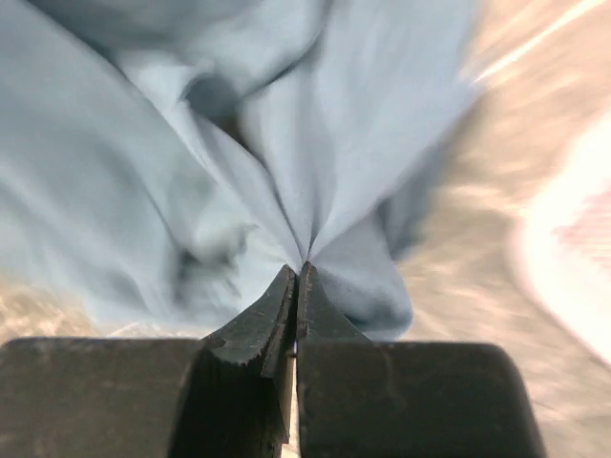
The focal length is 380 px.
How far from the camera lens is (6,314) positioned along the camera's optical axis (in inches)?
14.38

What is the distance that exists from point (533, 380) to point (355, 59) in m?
0.297

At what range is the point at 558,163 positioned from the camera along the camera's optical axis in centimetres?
28.2

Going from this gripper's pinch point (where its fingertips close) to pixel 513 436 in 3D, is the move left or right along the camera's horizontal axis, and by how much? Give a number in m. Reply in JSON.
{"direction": "right", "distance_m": 0.021}

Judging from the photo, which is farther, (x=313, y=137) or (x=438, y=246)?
(x=438, y=246)

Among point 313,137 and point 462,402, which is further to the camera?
point 313,137

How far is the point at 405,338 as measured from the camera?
31.8 cm

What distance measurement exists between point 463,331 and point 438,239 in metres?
0.081

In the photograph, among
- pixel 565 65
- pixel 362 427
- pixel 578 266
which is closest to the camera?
pixel 362 427

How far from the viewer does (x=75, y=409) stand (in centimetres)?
3.0

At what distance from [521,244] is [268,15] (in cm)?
26.0

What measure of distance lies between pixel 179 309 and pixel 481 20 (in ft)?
1.048

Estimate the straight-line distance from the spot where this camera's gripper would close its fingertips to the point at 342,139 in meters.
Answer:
0.154

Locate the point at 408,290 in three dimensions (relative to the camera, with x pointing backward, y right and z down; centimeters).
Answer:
(-31.2, 7.9, 5.3)

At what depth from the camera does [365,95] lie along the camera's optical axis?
277 mm

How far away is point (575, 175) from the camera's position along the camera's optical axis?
0.281 metres

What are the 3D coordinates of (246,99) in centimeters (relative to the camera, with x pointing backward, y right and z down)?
(-28.5, -5.1, -9.7)

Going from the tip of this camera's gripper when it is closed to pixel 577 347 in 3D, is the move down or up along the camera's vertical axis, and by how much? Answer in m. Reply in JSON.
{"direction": "down", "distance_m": 0.080}

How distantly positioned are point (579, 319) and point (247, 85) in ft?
1.048

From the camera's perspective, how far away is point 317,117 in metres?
0.278

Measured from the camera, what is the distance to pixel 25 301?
0.360 meters

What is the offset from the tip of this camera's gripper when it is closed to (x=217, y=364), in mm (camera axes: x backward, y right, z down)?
(109, -5, -4)

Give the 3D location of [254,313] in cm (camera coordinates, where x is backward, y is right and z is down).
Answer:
(-9.4, -1.5, 2.2)

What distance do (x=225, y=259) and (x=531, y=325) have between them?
0.830 feet

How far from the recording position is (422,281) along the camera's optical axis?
1.015ft

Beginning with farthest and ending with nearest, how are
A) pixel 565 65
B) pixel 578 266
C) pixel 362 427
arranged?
1. pixel 578 266
2. pixel 565 65
3. pixel 362 427
